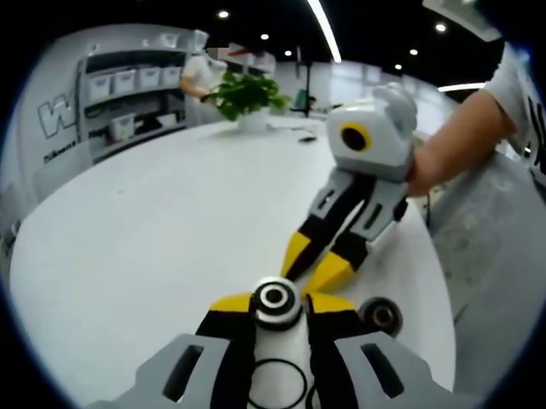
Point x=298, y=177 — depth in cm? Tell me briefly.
I'd estimate 35.2 centimetres.
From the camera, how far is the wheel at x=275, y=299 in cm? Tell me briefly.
12.3 centimetres, roughly.
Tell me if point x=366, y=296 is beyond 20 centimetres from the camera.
No
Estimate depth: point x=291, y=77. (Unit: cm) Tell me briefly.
Somewhere near 403.9 centimetres.
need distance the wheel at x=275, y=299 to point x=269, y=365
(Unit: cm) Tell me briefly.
The distance is about 5.2 centimetres.
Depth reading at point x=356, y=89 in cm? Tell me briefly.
Approximately 383.3 centimetres.
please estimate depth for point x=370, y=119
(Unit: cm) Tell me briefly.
11.1 centimetres.
